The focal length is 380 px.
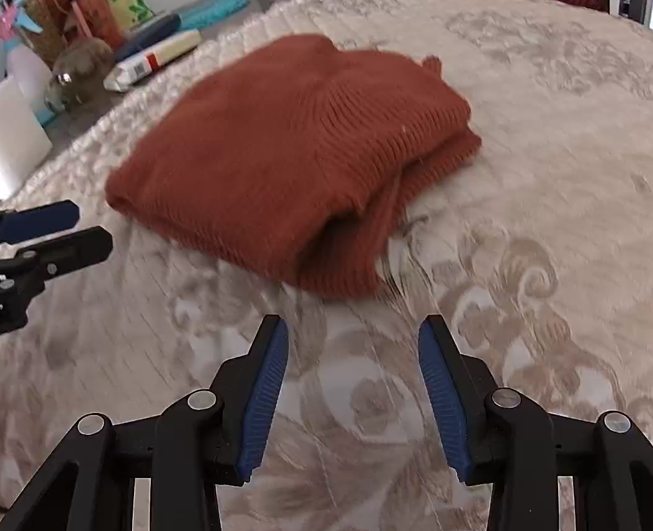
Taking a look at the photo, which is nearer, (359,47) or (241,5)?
(359,47)

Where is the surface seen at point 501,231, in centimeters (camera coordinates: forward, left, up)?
(15.9, -7.8, 1.4)

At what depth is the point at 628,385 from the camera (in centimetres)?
10.4

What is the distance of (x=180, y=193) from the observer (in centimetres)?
16.0

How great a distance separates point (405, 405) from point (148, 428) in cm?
8.3

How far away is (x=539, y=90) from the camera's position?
222mm

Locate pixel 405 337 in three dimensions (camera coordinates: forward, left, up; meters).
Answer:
(0.140, -0.029, -0.027)

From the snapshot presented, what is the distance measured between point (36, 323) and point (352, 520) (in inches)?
8.23

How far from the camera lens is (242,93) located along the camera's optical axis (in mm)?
195

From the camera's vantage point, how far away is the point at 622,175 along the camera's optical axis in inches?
6.36

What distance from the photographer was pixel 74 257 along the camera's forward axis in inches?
6.28

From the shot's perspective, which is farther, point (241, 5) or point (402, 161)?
point (241, 5)

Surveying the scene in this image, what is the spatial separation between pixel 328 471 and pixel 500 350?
7.4 cm

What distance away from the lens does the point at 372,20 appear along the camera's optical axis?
349 mm

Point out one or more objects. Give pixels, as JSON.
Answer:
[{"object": "paper roll", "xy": [4, 135]}]

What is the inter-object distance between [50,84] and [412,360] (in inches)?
20.85

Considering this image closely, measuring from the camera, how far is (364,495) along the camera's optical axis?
109 millimetres

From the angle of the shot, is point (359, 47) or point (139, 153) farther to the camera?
point (359, 47)
